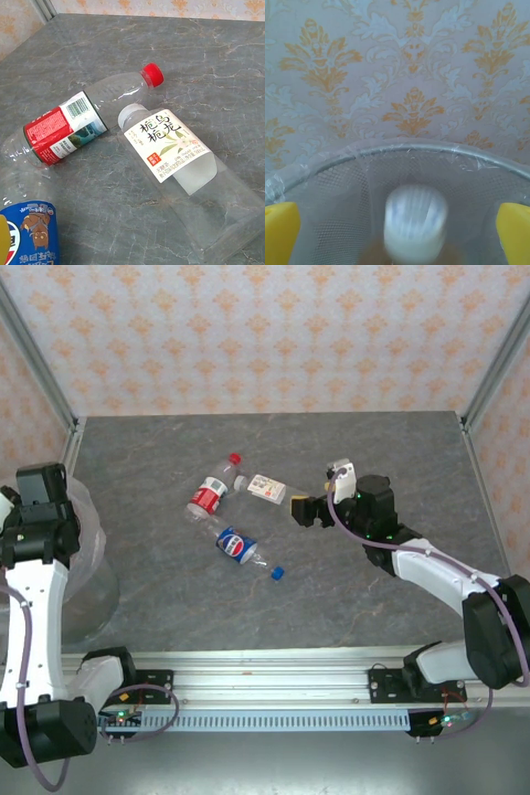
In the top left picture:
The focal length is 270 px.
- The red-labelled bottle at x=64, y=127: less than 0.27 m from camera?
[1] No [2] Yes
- 1
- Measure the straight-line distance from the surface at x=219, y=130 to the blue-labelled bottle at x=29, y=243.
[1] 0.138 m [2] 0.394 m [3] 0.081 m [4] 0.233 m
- 4
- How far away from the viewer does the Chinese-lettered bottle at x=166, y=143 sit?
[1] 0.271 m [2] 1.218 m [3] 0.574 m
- 1
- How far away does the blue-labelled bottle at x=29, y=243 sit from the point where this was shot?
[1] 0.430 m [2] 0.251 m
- 2
